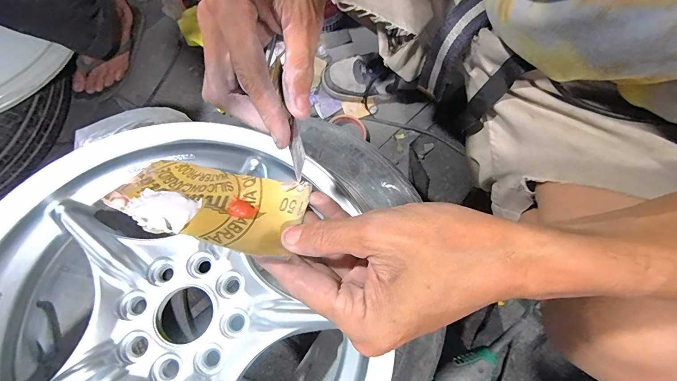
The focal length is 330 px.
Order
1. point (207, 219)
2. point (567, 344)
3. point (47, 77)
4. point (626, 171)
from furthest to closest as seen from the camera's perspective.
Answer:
point (47, 77) → point (626, 171) → point (567, 344) → point (207, 219)

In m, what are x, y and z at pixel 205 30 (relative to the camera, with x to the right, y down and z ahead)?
(-0.088, -0.106, 0.219)

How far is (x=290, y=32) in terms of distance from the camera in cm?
21.7

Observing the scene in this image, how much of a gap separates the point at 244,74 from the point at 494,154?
306mm

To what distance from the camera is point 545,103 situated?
0.335 m

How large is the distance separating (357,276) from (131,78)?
78.4cm

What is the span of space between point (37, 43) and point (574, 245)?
0.826 metres

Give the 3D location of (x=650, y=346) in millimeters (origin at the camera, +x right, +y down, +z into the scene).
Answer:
(198, 99, 209)

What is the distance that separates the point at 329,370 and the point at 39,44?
2.401ft

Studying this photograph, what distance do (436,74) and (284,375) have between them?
54.6cm

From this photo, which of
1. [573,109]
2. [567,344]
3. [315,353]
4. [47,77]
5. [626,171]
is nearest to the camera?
[567,344]

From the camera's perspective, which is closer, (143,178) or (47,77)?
(143,178)

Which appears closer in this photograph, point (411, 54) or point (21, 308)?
point (21, 308)

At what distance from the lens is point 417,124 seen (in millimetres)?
706

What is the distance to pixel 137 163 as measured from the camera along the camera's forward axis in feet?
1.240

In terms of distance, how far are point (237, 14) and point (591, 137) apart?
0.314 metres

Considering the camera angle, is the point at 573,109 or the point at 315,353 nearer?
the point at 573,109

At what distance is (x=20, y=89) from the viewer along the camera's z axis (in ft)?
1.963

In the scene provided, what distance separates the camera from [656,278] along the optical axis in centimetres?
15.7

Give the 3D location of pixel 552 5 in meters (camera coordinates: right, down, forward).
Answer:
(0.154, -0.132, 0.236)

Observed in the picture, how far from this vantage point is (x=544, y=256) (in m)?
0.152

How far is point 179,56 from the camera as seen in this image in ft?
2.471

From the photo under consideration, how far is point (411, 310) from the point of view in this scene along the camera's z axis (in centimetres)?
15.0
